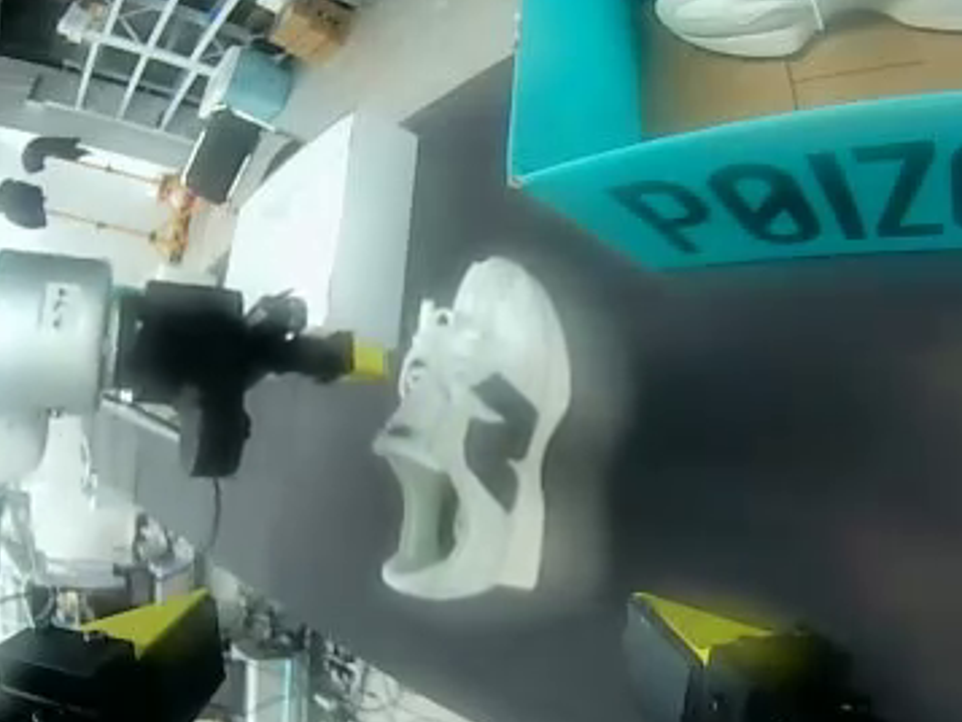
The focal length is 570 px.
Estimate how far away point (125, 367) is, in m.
0.293
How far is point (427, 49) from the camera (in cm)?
212.1
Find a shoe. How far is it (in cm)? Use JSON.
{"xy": [486, 378], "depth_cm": 43.9}
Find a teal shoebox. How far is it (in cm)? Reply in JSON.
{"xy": [666, 203], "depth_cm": 29.2}
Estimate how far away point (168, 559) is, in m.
3.258
